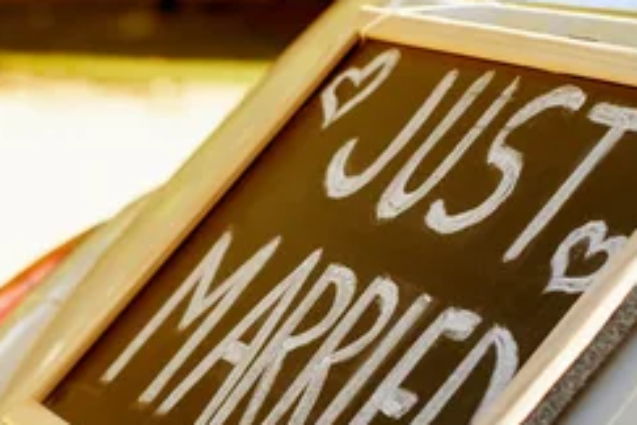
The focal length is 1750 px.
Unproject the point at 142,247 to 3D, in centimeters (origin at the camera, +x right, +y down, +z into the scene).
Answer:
(-18, 4, 177)

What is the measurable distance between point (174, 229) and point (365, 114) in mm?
236

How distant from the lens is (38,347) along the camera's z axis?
1836mm

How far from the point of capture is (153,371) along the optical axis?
154 cm

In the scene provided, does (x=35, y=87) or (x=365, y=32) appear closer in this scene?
(x=365, y=32)

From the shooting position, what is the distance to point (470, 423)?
1.20 meters

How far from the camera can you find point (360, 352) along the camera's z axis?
53.1 inches

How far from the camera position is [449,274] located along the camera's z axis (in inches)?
52.7

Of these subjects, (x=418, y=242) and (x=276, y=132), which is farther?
(x=276, y=132)

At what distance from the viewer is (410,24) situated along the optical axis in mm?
1613

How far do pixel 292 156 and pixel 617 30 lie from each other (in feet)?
1.04

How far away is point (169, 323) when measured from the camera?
158 cm

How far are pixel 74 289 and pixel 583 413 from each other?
0.88 metres

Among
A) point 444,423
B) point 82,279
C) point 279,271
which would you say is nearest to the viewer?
point 444,423

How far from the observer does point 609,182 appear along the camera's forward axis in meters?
1.29

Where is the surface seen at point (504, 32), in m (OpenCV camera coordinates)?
(0.15, -0.15, 1.49)

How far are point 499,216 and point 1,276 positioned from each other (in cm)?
608

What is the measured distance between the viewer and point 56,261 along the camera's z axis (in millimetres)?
2251

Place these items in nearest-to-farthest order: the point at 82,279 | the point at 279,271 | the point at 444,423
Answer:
the point at 444,423, the point at 279,271, the point at 82,279

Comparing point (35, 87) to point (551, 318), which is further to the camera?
point (35, 87)

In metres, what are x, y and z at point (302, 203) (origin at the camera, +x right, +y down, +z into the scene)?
(-0.01, -0.01, 1.55)

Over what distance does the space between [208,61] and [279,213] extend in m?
17.8

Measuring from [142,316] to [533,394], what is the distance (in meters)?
0.54
